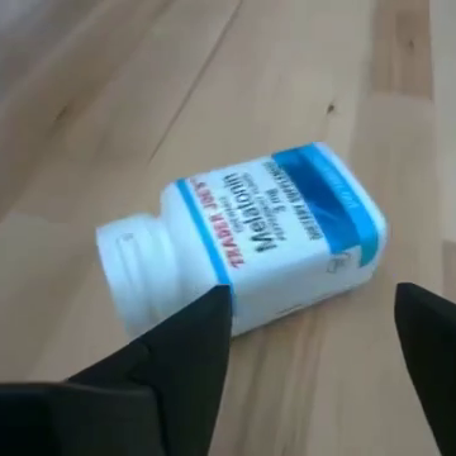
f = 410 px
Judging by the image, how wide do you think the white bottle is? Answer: approx. 2.0 inches
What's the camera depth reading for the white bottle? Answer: approx. 4.8 inches
